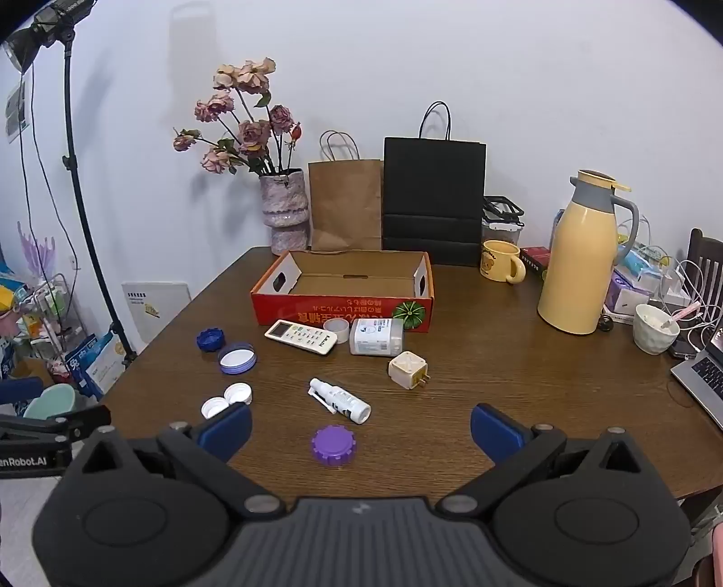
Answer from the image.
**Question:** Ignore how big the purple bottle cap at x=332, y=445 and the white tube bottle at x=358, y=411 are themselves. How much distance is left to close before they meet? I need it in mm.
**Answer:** 20 mm

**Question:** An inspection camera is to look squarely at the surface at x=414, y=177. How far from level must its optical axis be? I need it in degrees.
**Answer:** 4°

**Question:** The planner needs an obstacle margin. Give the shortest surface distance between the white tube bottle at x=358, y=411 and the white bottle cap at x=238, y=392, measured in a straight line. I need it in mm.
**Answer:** 86 mm

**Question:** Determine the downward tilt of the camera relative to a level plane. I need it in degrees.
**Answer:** 28°

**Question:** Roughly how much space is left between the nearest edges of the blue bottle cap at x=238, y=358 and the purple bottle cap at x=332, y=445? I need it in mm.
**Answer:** 186 mm

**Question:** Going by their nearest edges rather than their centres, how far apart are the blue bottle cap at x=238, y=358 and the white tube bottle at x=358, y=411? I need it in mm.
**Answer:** 117 mm

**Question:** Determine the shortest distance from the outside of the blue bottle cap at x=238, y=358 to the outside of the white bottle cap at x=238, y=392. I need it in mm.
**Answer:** 45 mm

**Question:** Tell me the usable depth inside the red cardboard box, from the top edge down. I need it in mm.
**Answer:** 69 mm

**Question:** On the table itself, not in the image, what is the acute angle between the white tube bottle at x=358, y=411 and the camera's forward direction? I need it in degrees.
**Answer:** 51°

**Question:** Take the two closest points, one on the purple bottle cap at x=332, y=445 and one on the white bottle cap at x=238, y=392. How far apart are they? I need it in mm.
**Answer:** 121 mm

